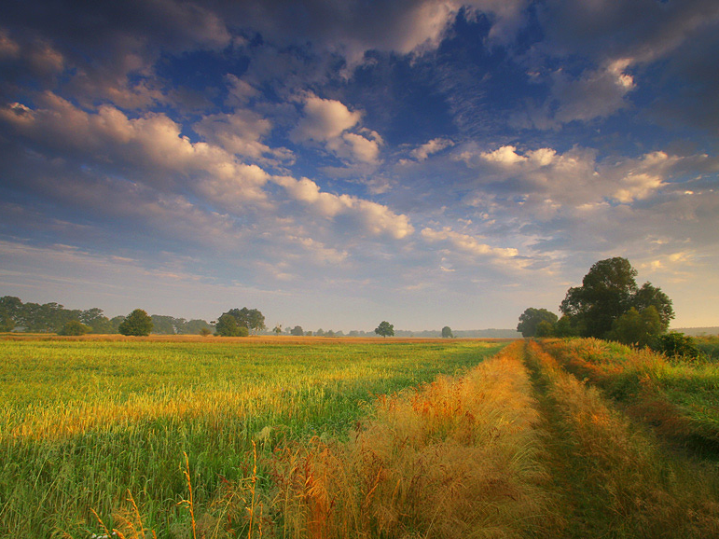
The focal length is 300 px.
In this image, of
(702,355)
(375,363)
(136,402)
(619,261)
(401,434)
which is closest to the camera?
(401,434)

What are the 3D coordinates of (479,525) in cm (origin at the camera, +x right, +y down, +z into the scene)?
(136, 293, 336)

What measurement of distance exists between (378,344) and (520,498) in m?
63.6

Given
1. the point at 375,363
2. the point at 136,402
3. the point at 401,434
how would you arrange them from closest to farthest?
the point at 401,434
the point at 136,402
the point at 375,363

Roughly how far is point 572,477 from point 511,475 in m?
2.20

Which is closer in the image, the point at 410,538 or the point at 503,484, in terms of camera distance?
the point at 410,538

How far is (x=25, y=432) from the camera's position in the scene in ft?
19.6

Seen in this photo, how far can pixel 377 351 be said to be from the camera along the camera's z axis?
133ft

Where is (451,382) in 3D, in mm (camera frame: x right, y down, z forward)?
(3079, 3856, 9923)

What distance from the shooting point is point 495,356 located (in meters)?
25.7

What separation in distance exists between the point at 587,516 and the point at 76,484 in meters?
7.30

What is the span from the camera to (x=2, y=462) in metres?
5.05

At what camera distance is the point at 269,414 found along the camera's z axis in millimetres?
7766

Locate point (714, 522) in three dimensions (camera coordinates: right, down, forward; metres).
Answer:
(4.02, 2.89, 3.34)

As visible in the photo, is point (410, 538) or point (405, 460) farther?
point (405, 460)

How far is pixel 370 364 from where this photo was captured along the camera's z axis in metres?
21.6

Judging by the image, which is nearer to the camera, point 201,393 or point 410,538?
point 410,538

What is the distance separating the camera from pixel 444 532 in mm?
3205

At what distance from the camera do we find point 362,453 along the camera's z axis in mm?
4062

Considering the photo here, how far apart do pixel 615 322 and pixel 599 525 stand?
161 feet

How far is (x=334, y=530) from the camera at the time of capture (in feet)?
9.86

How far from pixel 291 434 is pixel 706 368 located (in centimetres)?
1418

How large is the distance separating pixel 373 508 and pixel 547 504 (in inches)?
122
